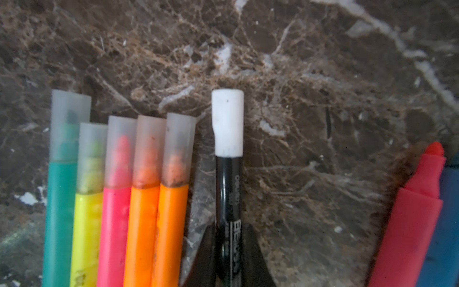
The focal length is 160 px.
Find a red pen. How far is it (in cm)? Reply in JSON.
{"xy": [418, 204], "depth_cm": 8.0}
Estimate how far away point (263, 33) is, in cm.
8.9
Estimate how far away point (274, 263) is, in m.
0.10
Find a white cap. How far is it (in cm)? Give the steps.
Pixel: (227, 98)
Endpoints: (212, 123), (243, 123)
Span in pixels = 243 - 212 = 31 px
True span ~ 1.6 cm
Distance = focal length * true span / span in pixels = 160 * 1.6 / 31 = 8.3 cm
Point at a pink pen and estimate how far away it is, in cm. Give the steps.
Pixel: (122, 126)
Endpoints: (103, 201), (129, 203)
Span in pixels = sqrt((129 - 103)**2 + (203 - 201)**2) = 26 px
True span ~ 1.4 cm
Distance = focal length * true span / span in pixels = 160 * 1.4 / 26 = 8.6 cm
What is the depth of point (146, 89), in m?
0.09
